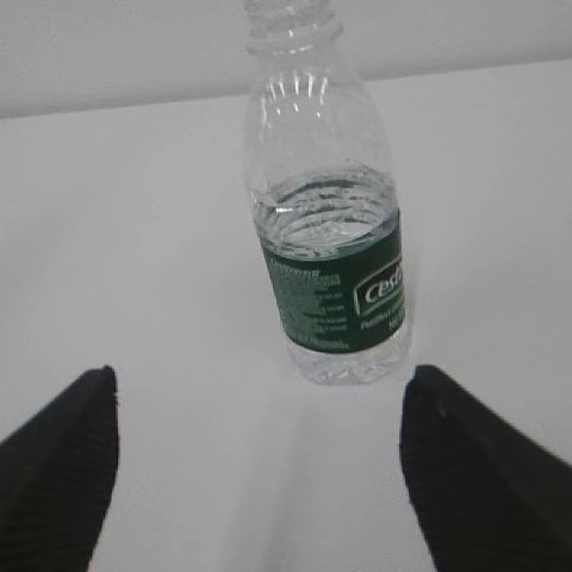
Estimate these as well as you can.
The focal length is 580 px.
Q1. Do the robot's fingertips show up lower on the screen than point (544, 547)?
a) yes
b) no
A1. b)

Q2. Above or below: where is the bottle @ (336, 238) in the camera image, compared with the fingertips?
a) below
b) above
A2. b)

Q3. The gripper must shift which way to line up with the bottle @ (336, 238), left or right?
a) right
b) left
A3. a)

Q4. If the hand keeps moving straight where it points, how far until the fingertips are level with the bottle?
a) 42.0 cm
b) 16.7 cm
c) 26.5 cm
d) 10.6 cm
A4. d)

